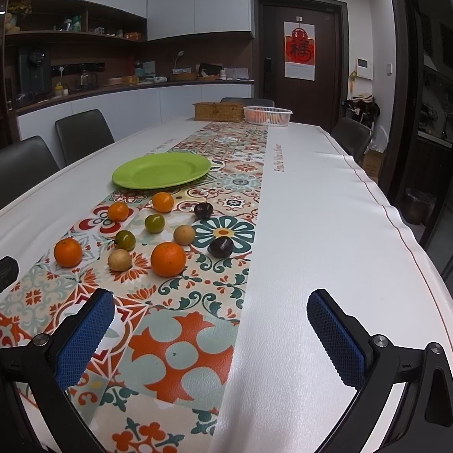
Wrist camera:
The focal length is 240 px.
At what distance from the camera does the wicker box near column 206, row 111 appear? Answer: 45.5 inches
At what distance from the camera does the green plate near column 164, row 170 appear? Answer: 20.8 inches
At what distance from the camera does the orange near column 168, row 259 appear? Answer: 9.5 inches
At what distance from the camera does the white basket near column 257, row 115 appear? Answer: 41.9 inches
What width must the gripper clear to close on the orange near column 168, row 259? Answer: 1.5 inches
